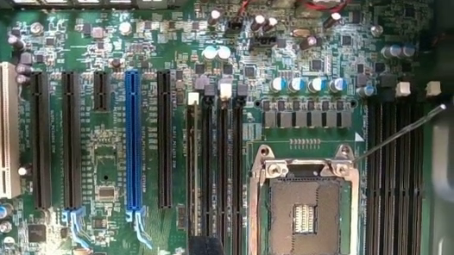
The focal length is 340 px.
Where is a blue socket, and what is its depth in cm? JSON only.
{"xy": [132, 142], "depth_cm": 21.8}
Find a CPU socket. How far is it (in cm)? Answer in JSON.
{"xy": [303, 215], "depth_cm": 23.1}
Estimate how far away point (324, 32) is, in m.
0.227
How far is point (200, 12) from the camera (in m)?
0.224
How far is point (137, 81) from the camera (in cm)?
21.5
